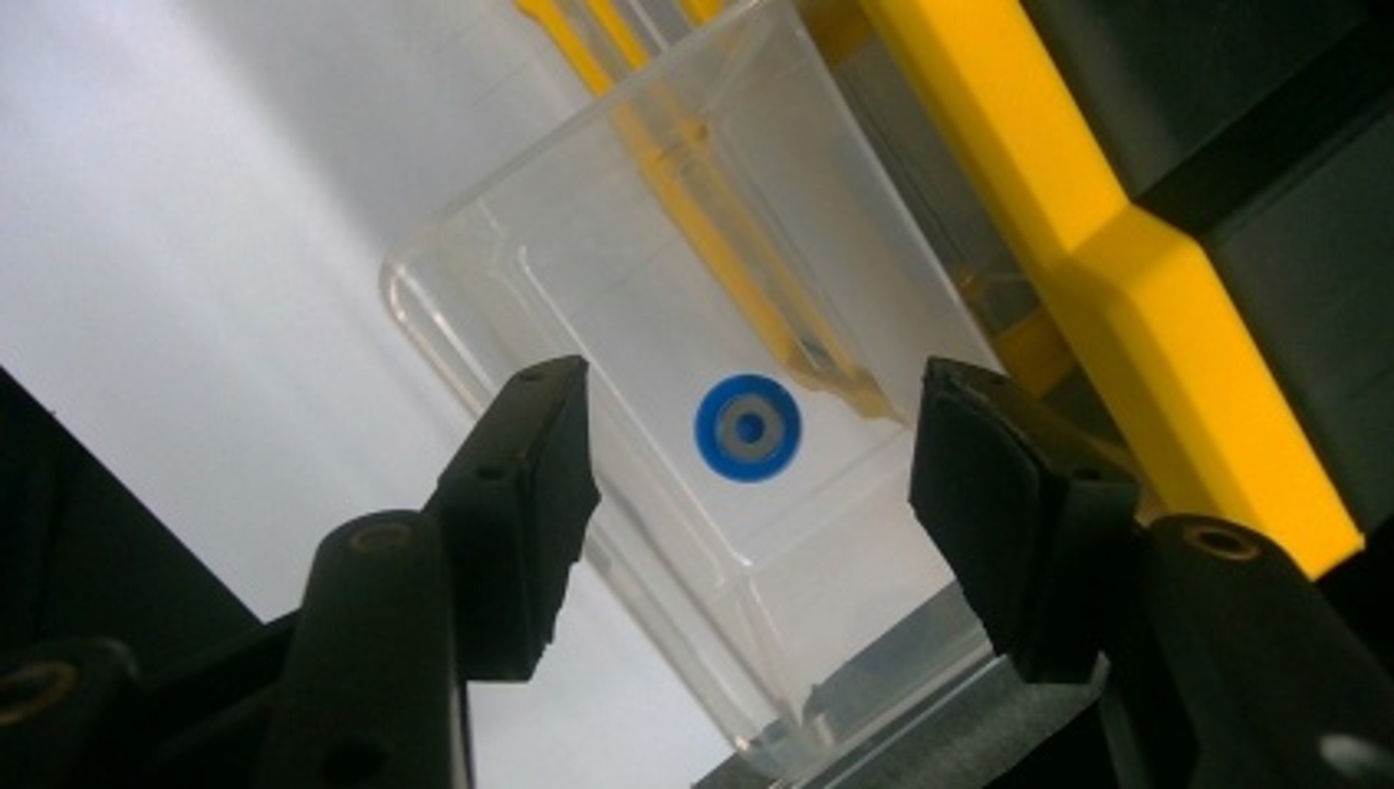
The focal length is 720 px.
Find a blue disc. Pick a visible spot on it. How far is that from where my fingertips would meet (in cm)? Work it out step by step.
Where the fingertips would meet: pixel (751, 449), depth ≈ 11.2 cm
Blue disc: pixel (747, 425), depth ≈ 19.9 cm
Ahead = object depth − fingertip depth = 19.9 − 11.2 = 8.7 cm
Right of the fingertips ≈ 0.6 cm
Down from the fingertips ≈ 0.0 cm
Total distance = √(ahead² + right² + down²) = √(8.7² + 0.6² + 0.0²) = 8.7 cm
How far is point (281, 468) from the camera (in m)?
0.39
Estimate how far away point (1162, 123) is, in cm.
10.8
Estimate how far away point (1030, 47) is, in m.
0.10
